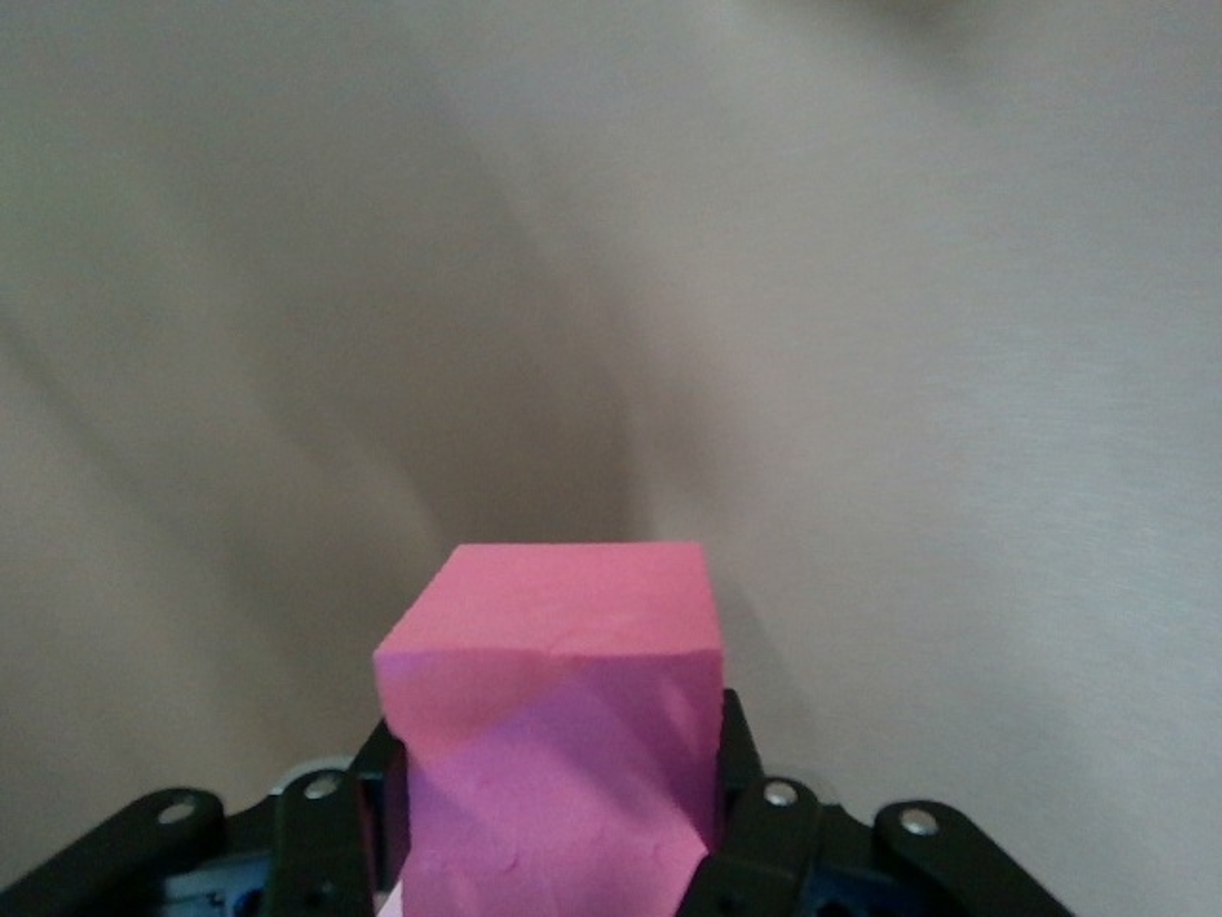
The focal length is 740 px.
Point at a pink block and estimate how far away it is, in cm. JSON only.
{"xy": [548, 677], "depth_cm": 12.4}
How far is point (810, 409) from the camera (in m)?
0.208
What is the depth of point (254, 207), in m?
0.228
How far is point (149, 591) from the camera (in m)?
0.282
